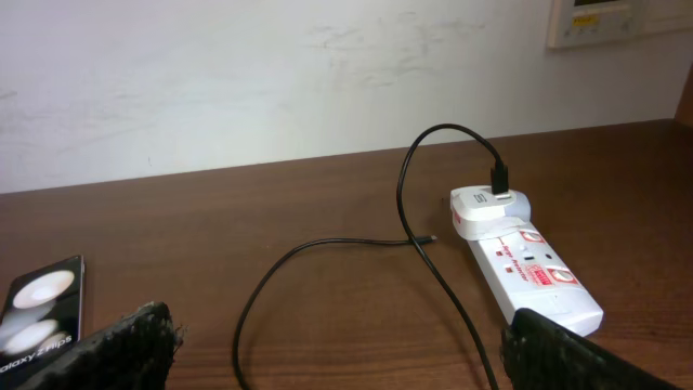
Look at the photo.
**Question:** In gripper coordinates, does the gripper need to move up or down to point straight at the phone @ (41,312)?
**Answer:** Move down.

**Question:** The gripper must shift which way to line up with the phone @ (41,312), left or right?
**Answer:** The answer is left.

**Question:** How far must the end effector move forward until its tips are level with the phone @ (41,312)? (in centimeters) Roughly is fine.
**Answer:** Looks like 20 centimeters.

